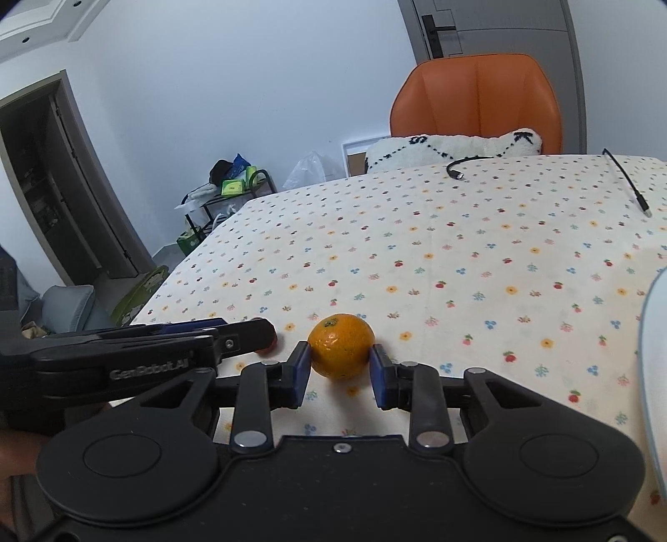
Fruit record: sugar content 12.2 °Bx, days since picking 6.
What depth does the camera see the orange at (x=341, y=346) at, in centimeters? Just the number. 14.1
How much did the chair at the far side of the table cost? Can't tell from the photo
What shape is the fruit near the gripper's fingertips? Round
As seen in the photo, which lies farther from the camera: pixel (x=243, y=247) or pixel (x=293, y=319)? pixel (x=243, y=247)
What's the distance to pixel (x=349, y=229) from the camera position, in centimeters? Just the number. 32.9
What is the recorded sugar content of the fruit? 12.2 °Bx
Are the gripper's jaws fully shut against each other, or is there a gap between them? There is a gap between them
